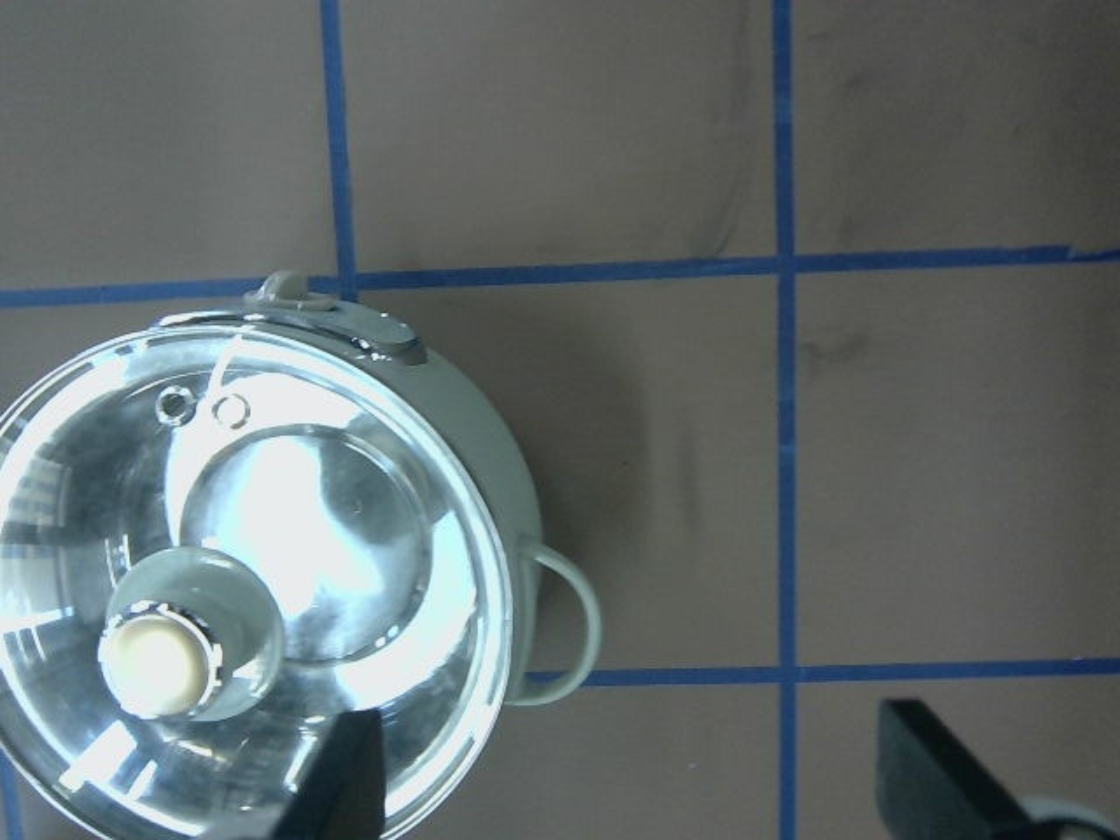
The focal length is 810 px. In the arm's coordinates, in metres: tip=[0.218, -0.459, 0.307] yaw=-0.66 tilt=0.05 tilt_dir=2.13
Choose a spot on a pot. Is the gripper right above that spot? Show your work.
Pot: pixel (270, 515)
Where the gripper would land: (610, 480)
Error right in the image ≈ -0.170 m
Error up in the image ≈ -0.005 m
Image right, in the arm's axes = (cos(yaw), sin(yaw)) = (cos(-0.66), sin(-0.66)) = (0.790, -0.613)
Image up, in the arm's axes = (-sin(yaw), cos(yaw)) = (0.613, 0.790)
Move = error right × image right + error up × image up = -0.170 × (0.790, -0.613) + (-0.005) × (0.613, 0.790) = (-0.137, 0.100) m
Target = tip + move = (0.218, -0.459) + (-0.137, 0.100) = (0.081, -0.359) m
Length of the move = √((-0.137)² + 0.100²) = 0.170 m
Lined up (within 0.02 m)? 0.170 ≥ 0.02, so no
